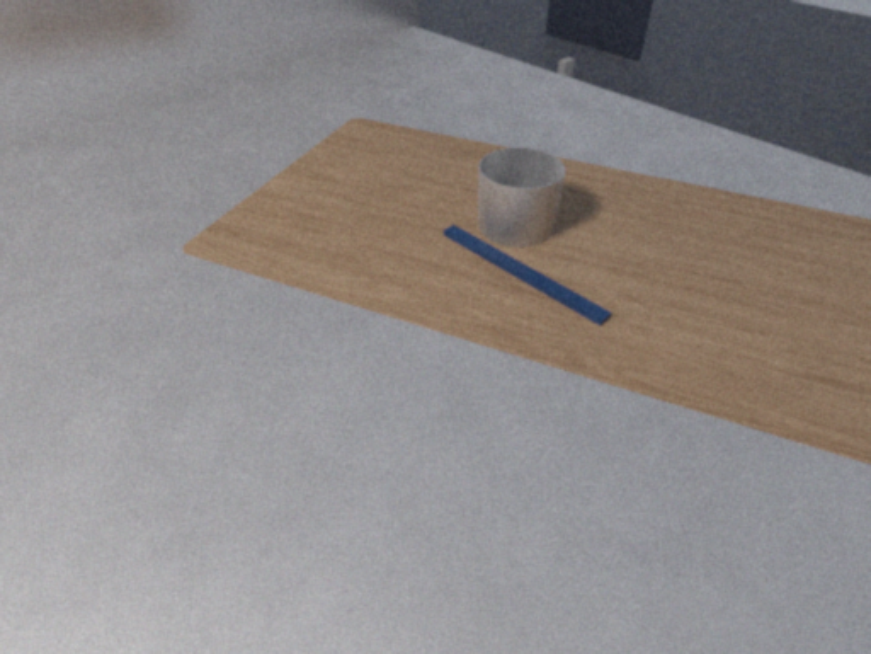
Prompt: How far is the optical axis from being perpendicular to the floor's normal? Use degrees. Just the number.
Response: 42

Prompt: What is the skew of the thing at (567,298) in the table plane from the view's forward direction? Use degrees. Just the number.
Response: 44

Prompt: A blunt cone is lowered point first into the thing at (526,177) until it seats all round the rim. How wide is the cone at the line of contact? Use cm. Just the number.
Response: 8.0

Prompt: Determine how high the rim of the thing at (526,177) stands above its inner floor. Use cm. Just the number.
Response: 6.3

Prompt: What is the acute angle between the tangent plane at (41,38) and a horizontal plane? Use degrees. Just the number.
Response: 90

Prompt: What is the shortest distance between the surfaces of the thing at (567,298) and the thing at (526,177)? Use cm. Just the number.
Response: 1.2

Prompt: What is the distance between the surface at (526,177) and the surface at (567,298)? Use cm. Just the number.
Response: 16.7

